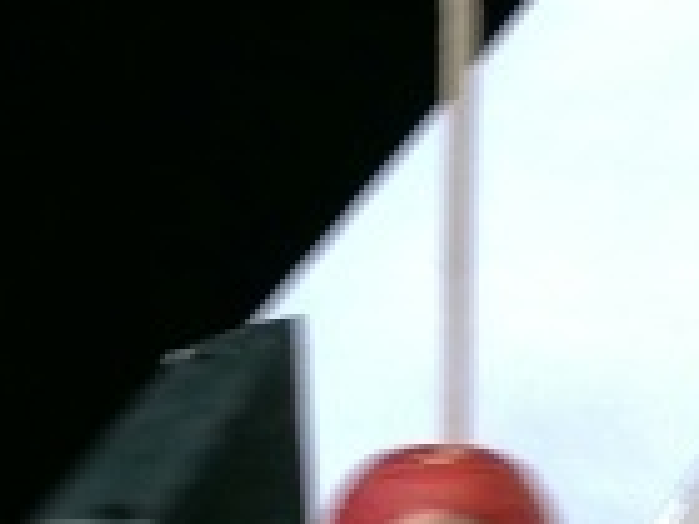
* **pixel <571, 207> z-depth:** 41.3 centimetres
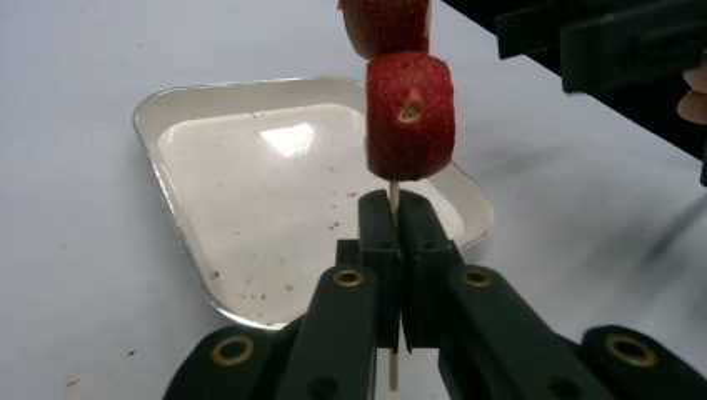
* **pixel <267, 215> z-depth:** 17.0 centimetres
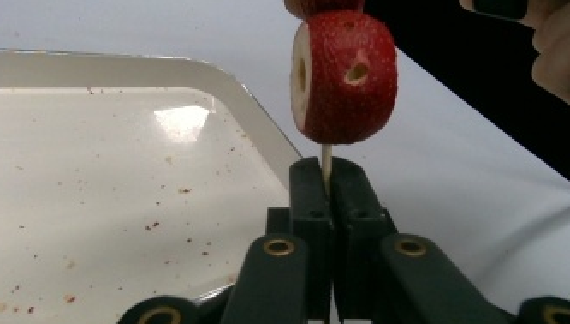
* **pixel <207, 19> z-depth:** 33.7 centimetres
